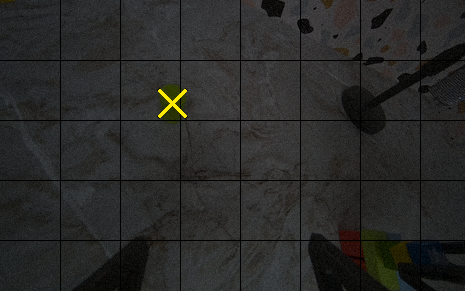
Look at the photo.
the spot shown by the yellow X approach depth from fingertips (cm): 12.8
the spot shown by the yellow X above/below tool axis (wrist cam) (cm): 5.2 up
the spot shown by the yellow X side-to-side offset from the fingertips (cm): 6.2 left
